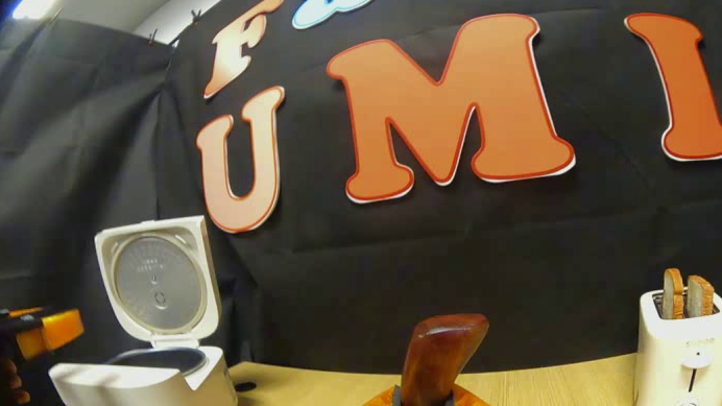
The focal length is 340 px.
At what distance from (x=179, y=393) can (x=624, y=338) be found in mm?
669

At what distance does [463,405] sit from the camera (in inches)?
3.96

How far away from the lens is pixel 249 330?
722 millimetres

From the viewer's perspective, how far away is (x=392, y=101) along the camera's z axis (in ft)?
1.771

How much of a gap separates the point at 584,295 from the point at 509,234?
0.173 meters

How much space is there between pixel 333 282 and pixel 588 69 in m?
0.613

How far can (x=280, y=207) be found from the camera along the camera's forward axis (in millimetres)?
640

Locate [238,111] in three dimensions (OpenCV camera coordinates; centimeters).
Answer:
(-28.2, -23.8, 70.1)

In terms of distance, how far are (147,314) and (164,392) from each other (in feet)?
1.027

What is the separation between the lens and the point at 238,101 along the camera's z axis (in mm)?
702

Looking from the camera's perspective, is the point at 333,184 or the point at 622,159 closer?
the point at 622,159

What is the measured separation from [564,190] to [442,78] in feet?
0.917

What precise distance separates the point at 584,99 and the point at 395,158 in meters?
0.326

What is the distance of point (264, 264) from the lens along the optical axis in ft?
2.179

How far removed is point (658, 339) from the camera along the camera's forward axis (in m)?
0.223

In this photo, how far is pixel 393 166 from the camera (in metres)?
0.540

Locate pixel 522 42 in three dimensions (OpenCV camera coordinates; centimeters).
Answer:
(24.5, -30.9, 44.5)

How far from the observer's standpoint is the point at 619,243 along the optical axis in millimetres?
399

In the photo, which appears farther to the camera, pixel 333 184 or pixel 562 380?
pixel 333 184

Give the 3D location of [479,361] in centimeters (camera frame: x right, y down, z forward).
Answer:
(20.1, 31.6, 50.0)
